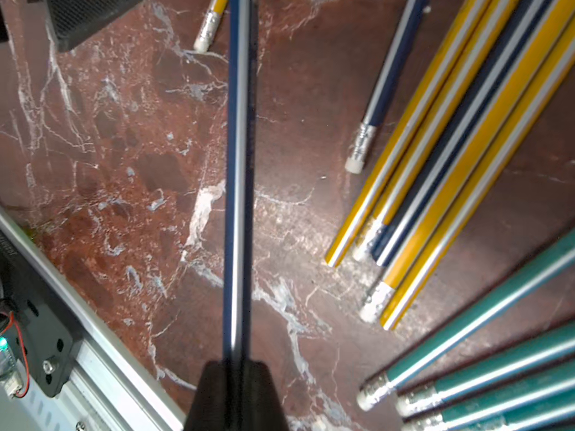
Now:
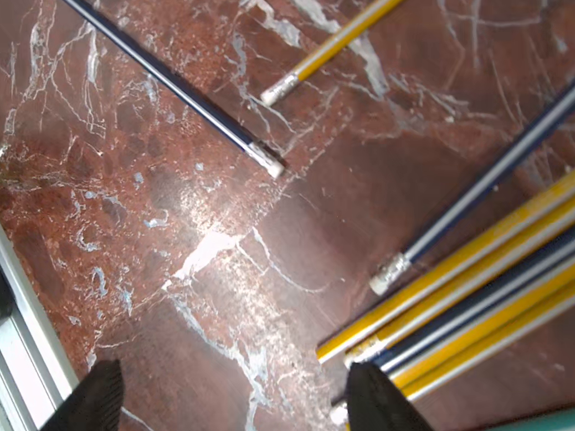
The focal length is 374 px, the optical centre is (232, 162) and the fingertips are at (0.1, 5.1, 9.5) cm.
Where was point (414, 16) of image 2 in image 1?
out of view
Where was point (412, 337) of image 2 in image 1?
[405, 201]
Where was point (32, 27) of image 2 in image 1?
[18, 90]
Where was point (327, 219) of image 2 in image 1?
[288, 126]
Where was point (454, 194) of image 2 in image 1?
[388, 39]
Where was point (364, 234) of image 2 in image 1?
[326, 122]
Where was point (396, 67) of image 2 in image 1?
out of view
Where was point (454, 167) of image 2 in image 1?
[380, 12]
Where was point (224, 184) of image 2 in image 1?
[194, 141]
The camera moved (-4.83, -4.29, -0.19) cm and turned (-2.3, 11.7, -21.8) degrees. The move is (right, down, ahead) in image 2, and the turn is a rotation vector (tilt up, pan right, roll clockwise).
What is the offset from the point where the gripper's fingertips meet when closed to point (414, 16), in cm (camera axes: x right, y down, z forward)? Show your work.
Same point in image 1: out of view, so can't triangulate
Estimated depth ≈ 16.2 cm
Right of the camera ≈ 7.9 cm
Down from the camera ≈ -5.9 cm
Offset = (right, down, depth) − fingertips = (7.9, -5.9, 16.2) − (0.1, 5.1, 9.5) = (7.8, -11.0, 6.7) cm
Would the fingertips close on that exact spot? no
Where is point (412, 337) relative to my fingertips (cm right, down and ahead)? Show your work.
Same point in image 1: (405, 201)
Lens distortion: small
Corrected for the turn = (405, 201) rotated by (2.3, -11.7, 21.8) degrees = (298, 228)
Parallax in x = 298 − 412 = -114 px
Pixels from centre = 298 − 232 = 66 px
Depth = (focal length × move right − pixels from centre × move ahead) / parallax = (374 × (-4.83) − 66 × (-0.19)) / (-114) = (-1806.42 − (-12.54)) / (-114) = -1793.88 / (-114) = 15.7 cm
Right of the camera ≈ 7.6 cm
Down from the camera ≈ 6.9 cm
Offset = (right, down, depth) − fingertips = (7.6, 6.9, 15.7) − (0.1, 5.1, 9.5) = (7.5, 1.8, 6.2) cm
Would the fingertips close on that exact spot? no
